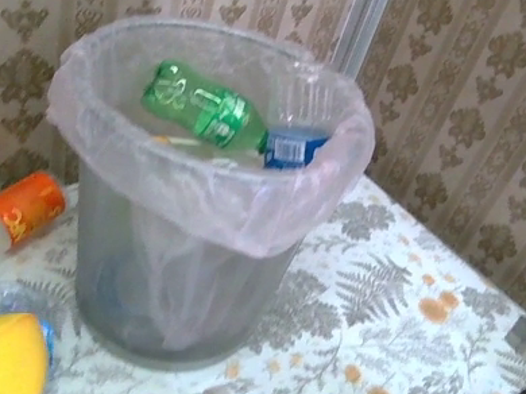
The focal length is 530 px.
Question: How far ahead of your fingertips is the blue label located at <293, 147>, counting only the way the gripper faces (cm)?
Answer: 37.1 cm.

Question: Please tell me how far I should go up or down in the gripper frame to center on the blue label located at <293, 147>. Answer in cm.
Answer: Down by 14.7 cm.

